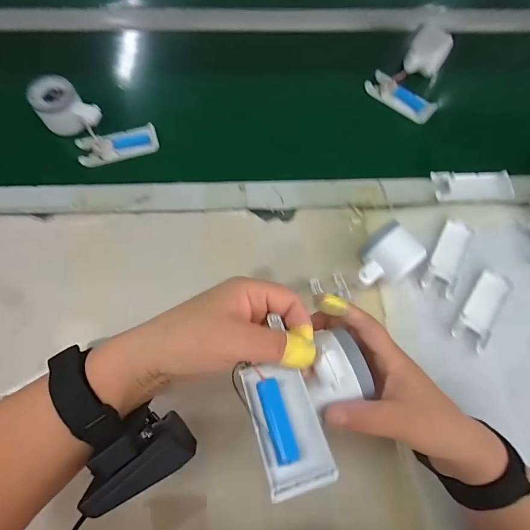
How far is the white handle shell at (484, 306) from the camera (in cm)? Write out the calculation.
Edges: (509, 281), (474, 349)
Real size ≈ 9.2 cm
Size in pixels = √((509 - 474)² + (349 - 281)²) = 76 px
Focal length ≈ 350 px
Depth = focal length · real size / size in pixels = 350 · 9.2 / 76 = 42.4 cm
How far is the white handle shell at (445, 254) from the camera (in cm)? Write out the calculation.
Edges: (465, 225), (437, 292)
Real size ≈ 9.2 cm
Size in pixels = √((465 - 437)² + (292 - 225)²) = 73 px
Depth = focal length · real size / size in pixels = 350 · 9.2 / 73 = 44.1 cm
